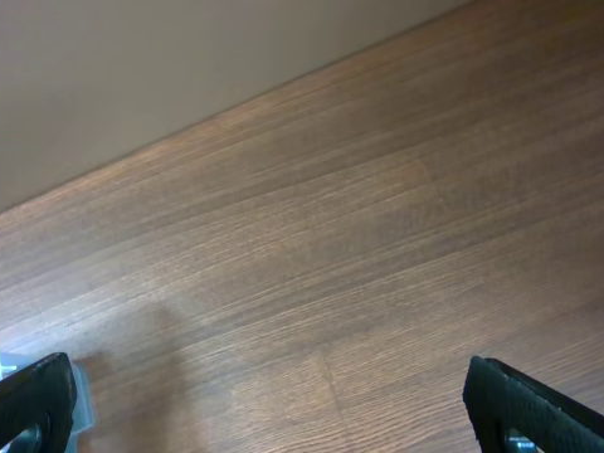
**Question:** The spot at (298, 330) and the spot at (536, 414): which is further from the camera?
**Answer:** The spot at (298, 330) is the more distant one.

**Question:** Tell me how far into the scene the spot at (542, 318) sits, measured from the camera. (Unit: mm)
**Answer:** That's 371 mm.

**Question:** Depth to the spot at (457, 146), please. (Unit: mm)
**Answer:** Looks like 429 mm.

